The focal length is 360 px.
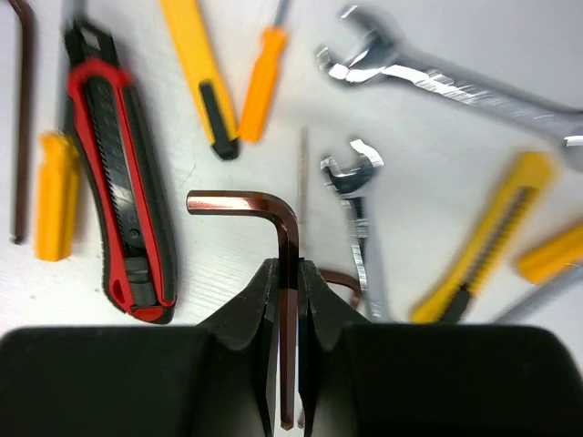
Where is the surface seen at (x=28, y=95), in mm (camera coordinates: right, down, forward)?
(-119, -56, 163)

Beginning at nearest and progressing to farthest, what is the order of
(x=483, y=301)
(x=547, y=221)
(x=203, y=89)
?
(x=203, y=89) < (x=547, y=221) < (x=483, y=301)

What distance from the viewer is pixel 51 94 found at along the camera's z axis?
0.535 ft

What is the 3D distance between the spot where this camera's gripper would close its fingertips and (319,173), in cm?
6.0

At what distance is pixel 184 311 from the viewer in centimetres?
22.5

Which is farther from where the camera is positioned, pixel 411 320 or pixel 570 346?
pixel 411 320

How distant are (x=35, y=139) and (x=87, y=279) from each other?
3.29 inches

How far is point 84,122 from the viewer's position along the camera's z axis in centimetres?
15.5

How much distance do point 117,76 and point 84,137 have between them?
0.104 feet

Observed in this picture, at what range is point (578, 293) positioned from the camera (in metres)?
0.235

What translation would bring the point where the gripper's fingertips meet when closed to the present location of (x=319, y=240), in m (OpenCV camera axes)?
(0.018, -0.007, 0.057)

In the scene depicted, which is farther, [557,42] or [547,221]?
[547,221]

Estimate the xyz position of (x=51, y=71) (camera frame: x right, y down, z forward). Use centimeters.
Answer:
(-10.6, -6.5, 15.9)

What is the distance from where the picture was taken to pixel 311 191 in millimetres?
192

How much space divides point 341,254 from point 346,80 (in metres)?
0.096

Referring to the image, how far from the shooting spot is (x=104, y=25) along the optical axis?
15.2 cm

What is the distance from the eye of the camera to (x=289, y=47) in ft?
0.523

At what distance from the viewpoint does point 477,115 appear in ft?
0.582

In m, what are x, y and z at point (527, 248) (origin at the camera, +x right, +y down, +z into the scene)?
(0.145, 0.019, 0.215)

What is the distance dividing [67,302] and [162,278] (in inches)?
2.92

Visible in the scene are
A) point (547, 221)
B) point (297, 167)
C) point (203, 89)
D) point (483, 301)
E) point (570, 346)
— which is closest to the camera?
point (570, 346)

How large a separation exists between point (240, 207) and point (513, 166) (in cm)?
15.4

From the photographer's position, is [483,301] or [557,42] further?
[483,301]

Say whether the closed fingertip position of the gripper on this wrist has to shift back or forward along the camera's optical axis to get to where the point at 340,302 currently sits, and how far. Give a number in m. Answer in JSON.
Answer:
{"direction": "back", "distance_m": 0.054}

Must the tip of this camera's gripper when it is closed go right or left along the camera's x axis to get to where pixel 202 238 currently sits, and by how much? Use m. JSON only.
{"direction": "left", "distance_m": 0.048}

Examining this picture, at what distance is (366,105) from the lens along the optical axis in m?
0.173

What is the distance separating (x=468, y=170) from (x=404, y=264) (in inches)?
2.55
